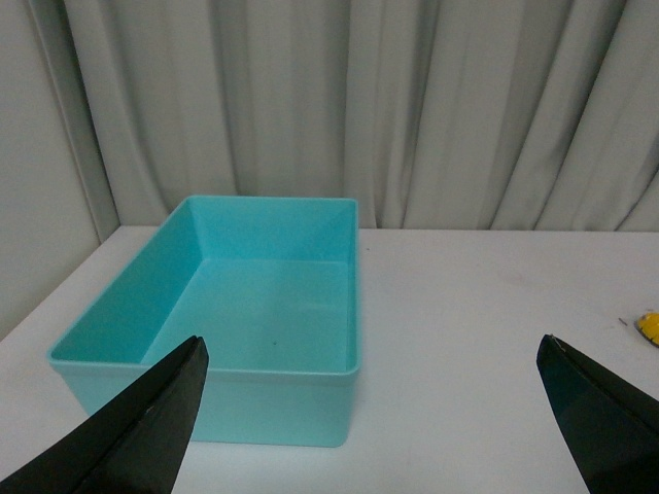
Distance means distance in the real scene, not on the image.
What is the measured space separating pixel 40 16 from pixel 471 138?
1.918 ft

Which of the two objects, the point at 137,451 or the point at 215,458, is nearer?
the point at 137,451

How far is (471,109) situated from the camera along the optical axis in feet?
1.881

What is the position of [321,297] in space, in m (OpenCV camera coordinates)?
(-0.010, 0.059, 0.539)

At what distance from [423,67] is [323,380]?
44.4cm

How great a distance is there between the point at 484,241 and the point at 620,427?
65.9cm

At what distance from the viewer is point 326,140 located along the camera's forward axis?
0.606m

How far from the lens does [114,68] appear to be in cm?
54.3

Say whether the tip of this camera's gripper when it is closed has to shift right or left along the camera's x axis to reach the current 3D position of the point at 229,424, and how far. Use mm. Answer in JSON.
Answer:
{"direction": "left", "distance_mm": 94}

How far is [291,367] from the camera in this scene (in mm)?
436

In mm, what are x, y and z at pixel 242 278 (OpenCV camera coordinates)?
(-121, 36, 576)

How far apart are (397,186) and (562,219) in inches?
10.81

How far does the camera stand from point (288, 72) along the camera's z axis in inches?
21.90

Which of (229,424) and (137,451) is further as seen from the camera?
(229,424)

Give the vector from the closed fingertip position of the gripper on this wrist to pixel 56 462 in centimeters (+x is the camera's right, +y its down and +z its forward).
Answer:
(-5.0, 1.0, -4.0)

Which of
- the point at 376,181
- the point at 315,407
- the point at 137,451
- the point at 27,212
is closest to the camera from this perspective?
the point at 137,451

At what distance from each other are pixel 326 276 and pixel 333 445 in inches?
10.35

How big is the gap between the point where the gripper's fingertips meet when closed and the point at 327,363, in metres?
0.351

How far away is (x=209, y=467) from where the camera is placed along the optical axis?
34.2 cm

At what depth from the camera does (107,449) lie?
0.210 feet

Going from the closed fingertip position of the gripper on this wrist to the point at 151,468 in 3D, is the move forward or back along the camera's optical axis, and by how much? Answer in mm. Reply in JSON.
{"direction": "back", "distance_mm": 25}

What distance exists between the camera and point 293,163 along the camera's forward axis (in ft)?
2.051

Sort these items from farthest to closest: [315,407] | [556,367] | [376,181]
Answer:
[376,181], [315,407], [556,367]

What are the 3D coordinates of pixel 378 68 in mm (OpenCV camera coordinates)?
(64, -241, 535)

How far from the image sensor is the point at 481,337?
1.593 feet

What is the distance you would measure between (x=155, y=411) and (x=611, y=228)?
76.8 centimetres
